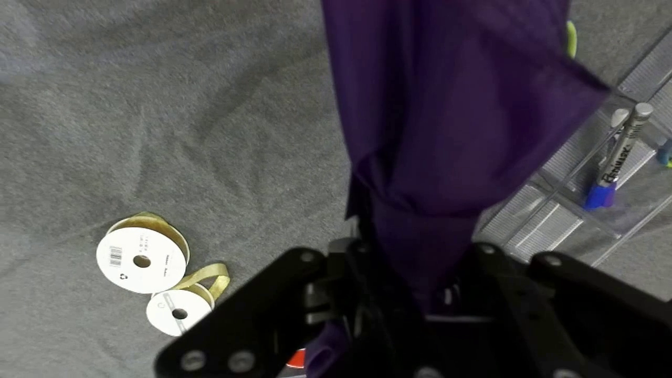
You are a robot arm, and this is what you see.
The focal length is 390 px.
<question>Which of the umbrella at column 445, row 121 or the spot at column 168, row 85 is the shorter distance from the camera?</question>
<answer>umbrella at column 445, row 121</answer>
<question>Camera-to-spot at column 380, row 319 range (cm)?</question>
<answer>8.8</answer>
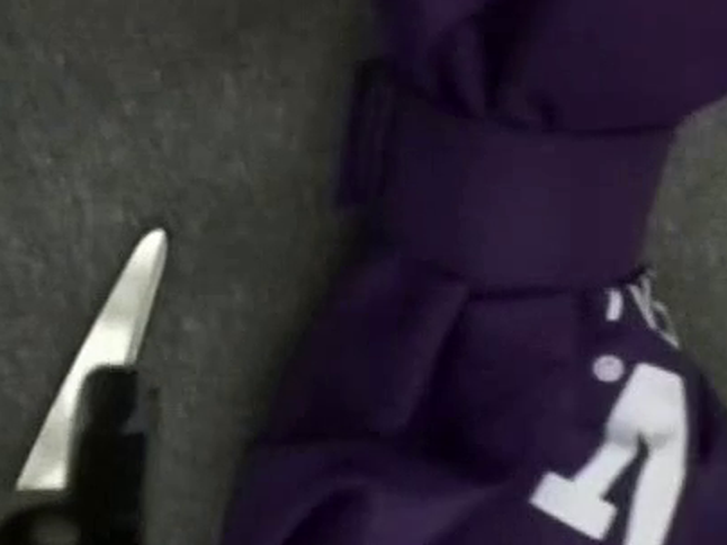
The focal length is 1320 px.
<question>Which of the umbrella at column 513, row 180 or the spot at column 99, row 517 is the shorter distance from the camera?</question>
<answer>spot at column 99, row 517</answer>
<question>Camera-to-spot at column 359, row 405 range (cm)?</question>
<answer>22.4</answer>
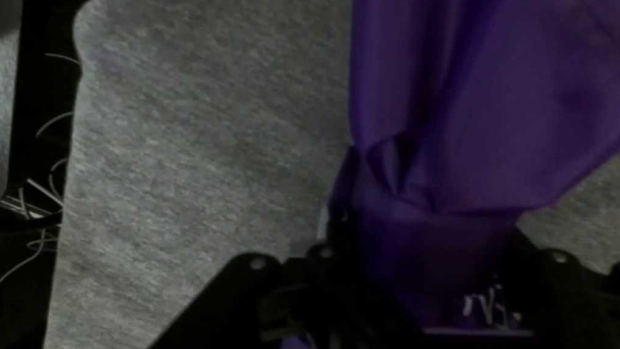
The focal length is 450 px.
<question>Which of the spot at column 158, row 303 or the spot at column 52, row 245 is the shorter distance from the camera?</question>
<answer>spot at column 158, row 303</answer>
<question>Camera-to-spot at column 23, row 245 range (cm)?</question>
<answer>107.7</answer>
